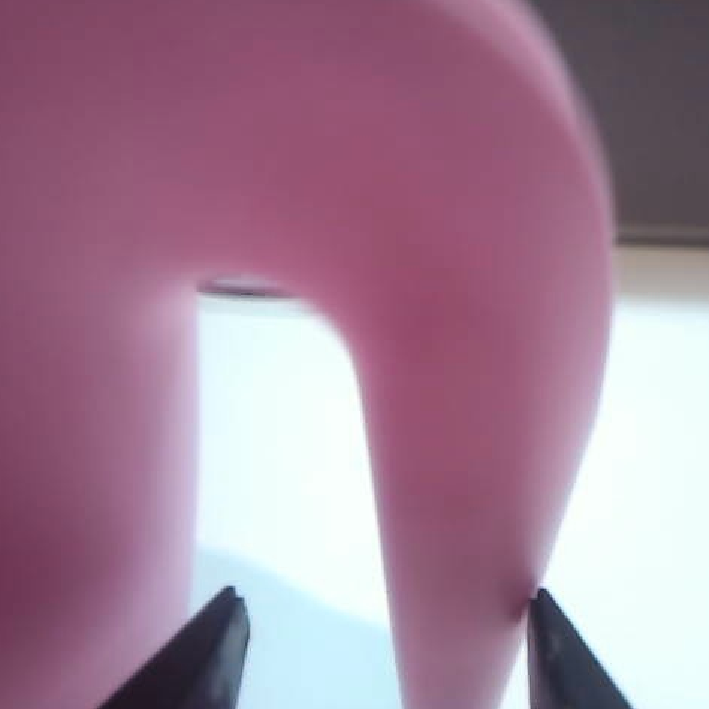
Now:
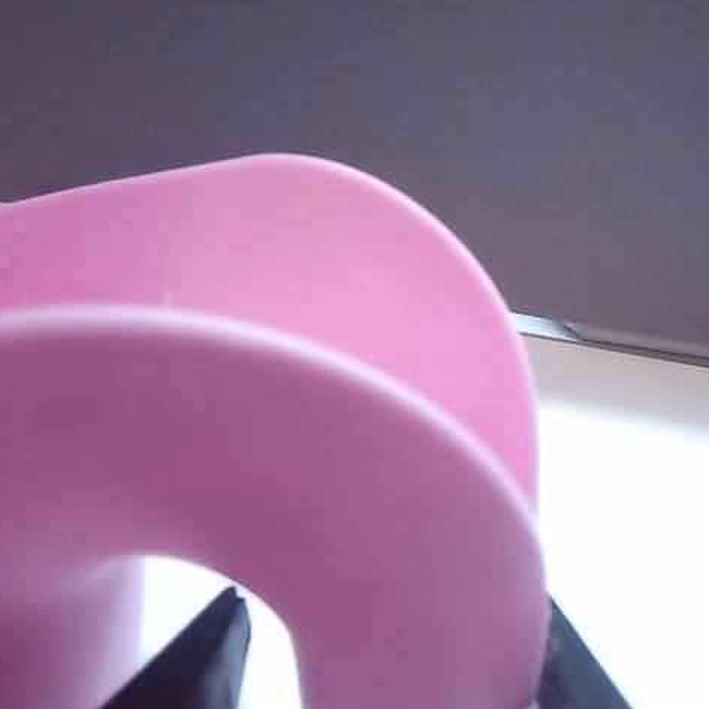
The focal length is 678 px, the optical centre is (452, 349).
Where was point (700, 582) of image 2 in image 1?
[660, 416]
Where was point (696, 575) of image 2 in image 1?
[656, 411]
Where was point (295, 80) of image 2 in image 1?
out of view
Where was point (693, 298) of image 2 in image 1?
[628, 177]
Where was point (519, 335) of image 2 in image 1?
hidden
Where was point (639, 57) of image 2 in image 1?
out of view
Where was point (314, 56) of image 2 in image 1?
out of view
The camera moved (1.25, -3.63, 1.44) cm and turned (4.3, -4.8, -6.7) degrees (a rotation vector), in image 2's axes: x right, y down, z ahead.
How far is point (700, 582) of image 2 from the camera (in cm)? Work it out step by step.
In image 1: (660, 416)
Lens distortion: small
Corrected for the turn = (660, 416) rotated by (-4.3, 4.8, 6.7) degrees = (714, 499)
Parallax in y = 499 - 582 = -83 px
Pixels from centre = 499 - 349 = 150 px
Depth = (focal length · move down - pixels from centre · move ahead) / parallax = (678 · (-3.63) - 150 · 1.44) / (-83) = (-2461.14 - 216) / (-83) = -2677.14 / (-83) = 32.3 cm
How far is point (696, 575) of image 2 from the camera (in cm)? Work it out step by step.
In image 1: (656, 411)
Lens distortion: small
Corrected for the turn = (656, 411) rotated by (-4.3, 4.8, 6.7) degrees = (710, 493)
Parallax in y = 493 - 575 = -82 px
Pixels from centre = 493 - 349 = 144 px
Depth = (focal length · move down - pixels from centre · move ahead) / parallax = (678 · (-3.63) - 144 · 1.44) / (-82) = (-2461.14 - 207.36) / (-82) = -2668.5 / (-82) = 32.5 cm
